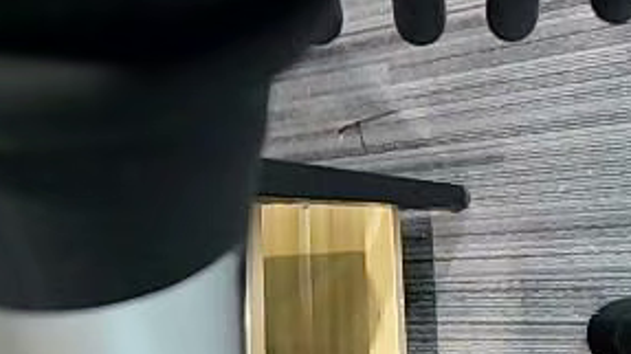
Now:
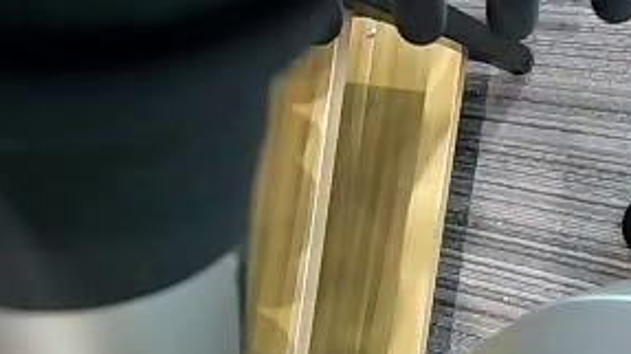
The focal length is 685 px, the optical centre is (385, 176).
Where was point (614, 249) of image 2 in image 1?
out of view
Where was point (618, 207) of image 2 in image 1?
[580, 323]
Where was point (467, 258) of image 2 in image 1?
out of view
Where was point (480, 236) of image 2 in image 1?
out of view
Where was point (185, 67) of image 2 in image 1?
on the gripper
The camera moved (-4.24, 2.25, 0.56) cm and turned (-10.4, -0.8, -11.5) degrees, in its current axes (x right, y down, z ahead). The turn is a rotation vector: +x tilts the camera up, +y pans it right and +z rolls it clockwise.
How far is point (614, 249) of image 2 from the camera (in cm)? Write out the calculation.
In image 1: out of view, so can't triangulate
Depth ≈ 58.3 cm
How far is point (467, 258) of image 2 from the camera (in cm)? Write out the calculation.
In image 1: out of view, so can't triangulate
Depth ≈ 64.3 cm
